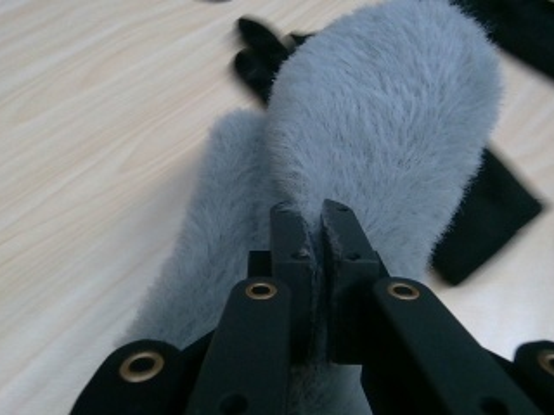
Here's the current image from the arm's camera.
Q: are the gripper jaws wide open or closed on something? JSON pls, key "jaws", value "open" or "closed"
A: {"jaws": "closed"}
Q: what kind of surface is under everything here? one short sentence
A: It's a pale surface with a wood-grain pattern.
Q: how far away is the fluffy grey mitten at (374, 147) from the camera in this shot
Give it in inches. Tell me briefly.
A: About 4.9 inches.
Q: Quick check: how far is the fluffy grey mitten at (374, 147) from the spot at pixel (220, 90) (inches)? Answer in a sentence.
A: I get 5.7 inches.
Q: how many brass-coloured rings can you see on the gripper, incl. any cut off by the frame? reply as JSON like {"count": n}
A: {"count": 4}
